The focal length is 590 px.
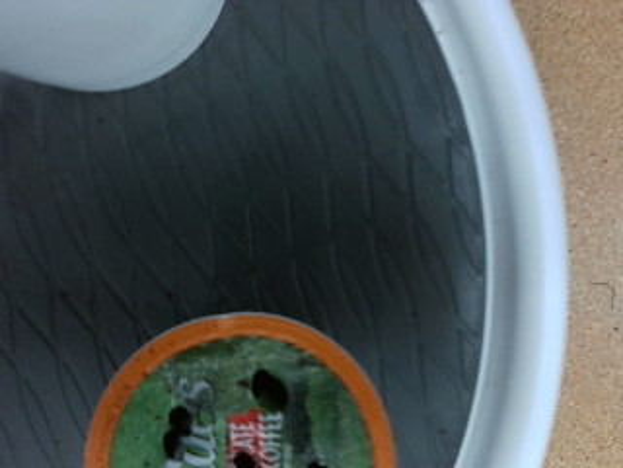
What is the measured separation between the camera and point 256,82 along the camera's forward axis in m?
0.143

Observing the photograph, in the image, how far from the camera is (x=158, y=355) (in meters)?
0.099

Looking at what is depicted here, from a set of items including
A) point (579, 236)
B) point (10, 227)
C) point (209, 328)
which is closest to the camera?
point (209, 328)

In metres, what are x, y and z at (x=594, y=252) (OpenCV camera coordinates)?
(0.147, 0.010, 0.324)

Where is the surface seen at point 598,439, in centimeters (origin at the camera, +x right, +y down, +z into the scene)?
(15.1, 11.2, 32.8)

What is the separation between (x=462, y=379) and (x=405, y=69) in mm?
75

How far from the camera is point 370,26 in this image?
14.3 centimetres

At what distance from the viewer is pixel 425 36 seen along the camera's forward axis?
0.142 metres

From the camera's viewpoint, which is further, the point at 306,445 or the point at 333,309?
the point at 333,309

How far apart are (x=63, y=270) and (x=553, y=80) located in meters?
0.274

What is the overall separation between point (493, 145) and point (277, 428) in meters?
0.080

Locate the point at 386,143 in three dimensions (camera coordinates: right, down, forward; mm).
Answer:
(16, -22, 143)

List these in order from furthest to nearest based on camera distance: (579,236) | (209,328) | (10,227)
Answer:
(579,236)
(10,227)
(209,328)

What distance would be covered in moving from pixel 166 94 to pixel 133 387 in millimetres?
73

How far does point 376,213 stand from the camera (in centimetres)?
14.3

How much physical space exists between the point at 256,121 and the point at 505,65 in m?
0.058

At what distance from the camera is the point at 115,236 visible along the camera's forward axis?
0.465ft

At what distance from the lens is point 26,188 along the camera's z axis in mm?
141

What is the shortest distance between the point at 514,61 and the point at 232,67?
0.065 meters

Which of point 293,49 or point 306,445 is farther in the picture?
point 293,49

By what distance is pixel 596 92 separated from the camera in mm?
324

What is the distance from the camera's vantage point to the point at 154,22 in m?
0.119

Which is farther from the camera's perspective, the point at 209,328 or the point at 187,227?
the point at 187,227
